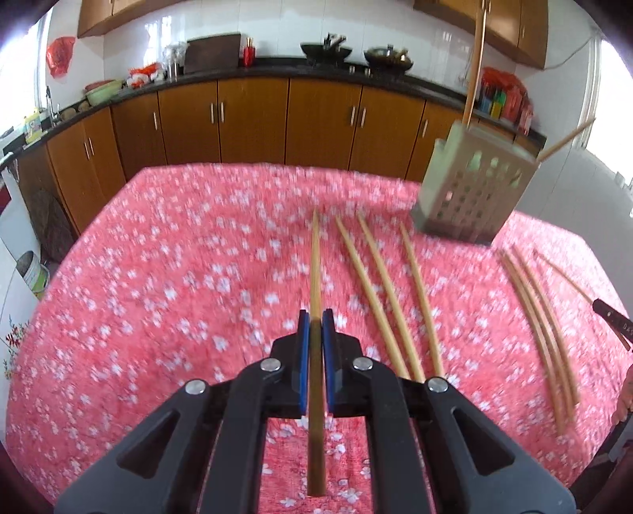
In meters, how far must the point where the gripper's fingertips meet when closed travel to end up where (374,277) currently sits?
0.11

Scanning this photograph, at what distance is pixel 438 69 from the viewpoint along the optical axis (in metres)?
1.31

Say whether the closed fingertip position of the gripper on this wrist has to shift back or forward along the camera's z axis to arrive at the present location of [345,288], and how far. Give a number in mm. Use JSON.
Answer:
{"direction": "forward", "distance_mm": 83}

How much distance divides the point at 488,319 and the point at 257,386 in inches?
9.47

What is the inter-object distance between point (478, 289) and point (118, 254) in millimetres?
405

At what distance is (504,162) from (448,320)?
0.19 m

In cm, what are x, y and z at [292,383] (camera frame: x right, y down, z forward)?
(-0.7, 3.7, 6.6)

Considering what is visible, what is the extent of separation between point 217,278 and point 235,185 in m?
0.17

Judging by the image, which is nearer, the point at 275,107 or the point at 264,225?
the point at 264,225

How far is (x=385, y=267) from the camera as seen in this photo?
238 mm

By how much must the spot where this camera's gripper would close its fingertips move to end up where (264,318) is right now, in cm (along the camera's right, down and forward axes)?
(-4.0, 1.2, 5.2)

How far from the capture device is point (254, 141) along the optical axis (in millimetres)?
1239

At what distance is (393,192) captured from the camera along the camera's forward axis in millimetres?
349

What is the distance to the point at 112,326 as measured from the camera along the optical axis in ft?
0.49

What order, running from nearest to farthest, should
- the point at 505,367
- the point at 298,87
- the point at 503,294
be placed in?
the point at 505,367, the point at 503,294, the point at 298,87

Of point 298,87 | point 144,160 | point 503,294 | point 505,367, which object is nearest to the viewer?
point 505,367

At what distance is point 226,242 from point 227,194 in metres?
0.09

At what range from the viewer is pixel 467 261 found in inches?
10.19

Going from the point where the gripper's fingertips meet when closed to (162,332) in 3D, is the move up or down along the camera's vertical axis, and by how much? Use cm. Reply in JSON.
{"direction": "down", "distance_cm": 2.4}

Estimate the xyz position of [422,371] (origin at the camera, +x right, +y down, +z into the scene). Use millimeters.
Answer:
(83, 87, 161)

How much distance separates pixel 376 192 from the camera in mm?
342

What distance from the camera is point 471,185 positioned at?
0.23 meters

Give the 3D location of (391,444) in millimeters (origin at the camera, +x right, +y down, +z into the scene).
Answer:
(17, 42, 41)

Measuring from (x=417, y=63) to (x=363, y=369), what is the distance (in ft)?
6.94

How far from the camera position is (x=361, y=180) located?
0.36m

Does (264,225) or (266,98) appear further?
(266,98)

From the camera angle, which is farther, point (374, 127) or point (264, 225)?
point (374, 127)
